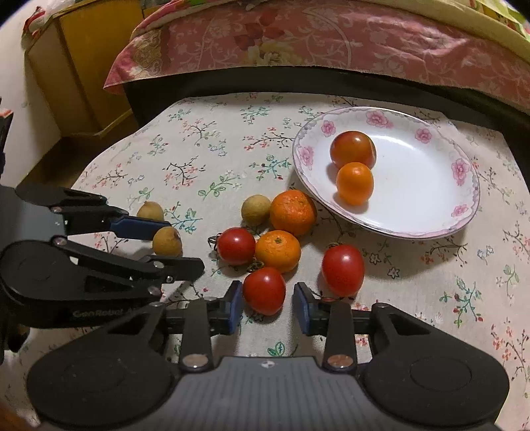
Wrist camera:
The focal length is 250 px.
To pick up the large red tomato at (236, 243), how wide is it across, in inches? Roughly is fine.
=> 1 inch
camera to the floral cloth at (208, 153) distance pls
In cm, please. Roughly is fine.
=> 28 centimeters
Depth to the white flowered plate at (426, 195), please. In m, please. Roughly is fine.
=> 0.19 meters
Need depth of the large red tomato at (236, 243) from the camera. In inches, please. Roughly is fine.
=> 7 inches
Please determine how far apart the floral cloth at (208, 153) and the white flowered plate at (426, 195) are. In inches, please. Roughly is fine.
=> 9 inches
